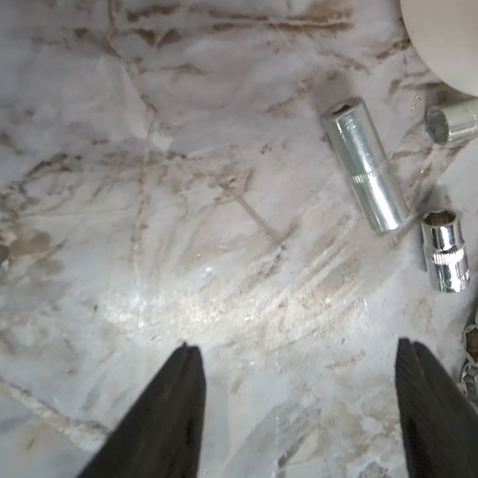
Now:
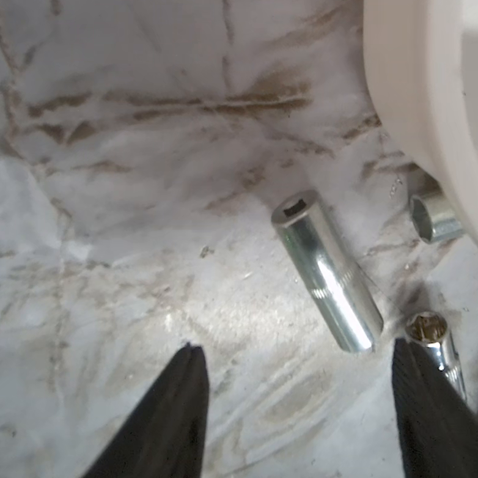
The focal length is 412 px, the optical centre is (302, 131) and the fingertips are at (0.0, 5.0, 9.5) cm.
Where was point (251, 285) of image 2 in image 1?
[300, 180]
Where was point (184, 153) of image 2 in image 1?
[251, 62]
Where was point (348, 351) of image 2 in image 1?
[377, 235]
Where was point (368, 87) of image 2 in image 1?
[402, 13]
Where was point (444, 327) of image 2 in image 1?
[452, 217]
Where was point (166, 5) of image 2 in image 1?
out of view
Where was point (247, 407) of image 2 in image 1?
[292, 289]
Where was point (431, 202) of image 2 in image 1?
[448, 109]
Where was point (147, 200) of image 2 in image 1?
[220, 101]
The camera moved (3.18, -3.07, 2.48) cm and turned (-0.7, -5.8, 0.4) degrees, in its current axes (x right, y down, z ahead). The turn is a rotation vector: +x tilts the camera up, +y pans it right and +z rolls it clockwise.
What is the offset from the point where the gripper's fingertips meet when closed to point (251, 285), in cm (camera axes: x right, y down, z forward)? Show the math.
Same point in image 1: (300, 180)
Lens distortion: small
Corrected for the turn = (300, 180) rotated by (0.7, 5.8, -0.4) degrees = (342, 175)
Shift in y = 175 - 285 = -110 px
Pixels from centre = 175 - 131 = 44 px
Depth = (focal length * move down - pixels from centre * move ahead) / shift = (412 * (-3.07) - 44 * 2.48) / (-110) = (-1264.84 - 109.12) / (-110) = -1373.96 / (-110) = 12.5 cm
Right of the camera ≈ -1.5 cm
Down from the camera ≈ 4.3 cm
Offset = (right, down, depth) - fingertips = (-1.5, 4.3, 12.5) - (0.0, 5.0, 9.5) = (-1.5, -0.7, 3.0) cm
Is that point where the fingertips would close? no
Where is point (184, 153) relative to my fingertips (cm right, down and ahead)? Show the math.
Same point in image 1: (251, 62)
Lens distortion: small
Corrected for the turn = (251, 62) rotated by (0.7, 5.8, -0.4) degrees = (292, 58)
Shift in x = 292 - 184 = 108 px
Pixels from centre = 292 - 302 = -10 px
Depth = (focal length * move right - pixels from centre * move ahead) / shift = (412 * 3.18 - (-10) * 2.48) / 108 = (1310.16 - (-24.8)) / 108 = 1334.96 / 108 = 12.4 cm
Right of the camera = (x - centre x) * depth / focal length = (184 - 302) * 12.4 / 412 = -3.6 cm
Down from the camera = (y - centre y) * depth / focal length = (153 - 131) * 12.4 / 412 = 0.7 cm
Offset = (right, down, depth) - fingertips = (-3.6, 0.7, 12.4) - (0.0, 5.0, 9.5) = (-3.6, -4.3, 2.9) cm
Is that point where the fingertips would close? no
